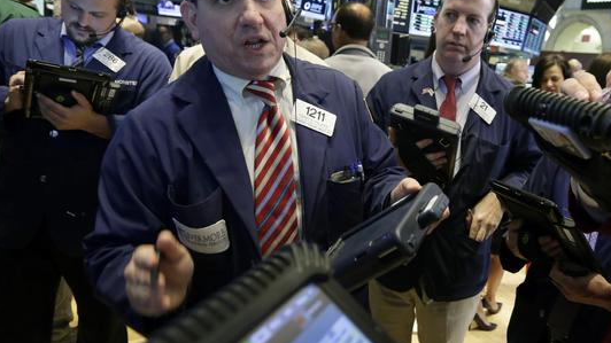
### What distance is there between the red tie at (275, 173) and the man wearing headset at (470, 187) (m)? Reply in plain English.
Straight-line distance, the red tie at (275, 173) to the man wearing headset at (470, 187): 0.678 metres.

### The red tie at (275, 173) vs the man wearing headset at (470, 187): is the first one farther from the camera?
Nope

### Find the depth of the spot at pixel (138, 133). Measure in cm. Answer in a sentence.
The camera sees the spot at pixel (138, 133) at a depth of 101.7 centimetres.

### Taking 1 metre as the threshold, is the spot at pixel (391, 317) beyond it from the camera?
Yep

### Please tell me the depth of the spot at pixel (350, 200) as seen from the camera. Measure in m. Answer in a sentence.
The estimated depth of the spot at pixel (350, 200) from the camera is 1.143 metres.

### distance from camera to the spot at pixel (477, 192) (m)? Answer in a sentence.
From the viewpoint of this photo, the spot at pixel (477, 192) is 1.586 metres away.

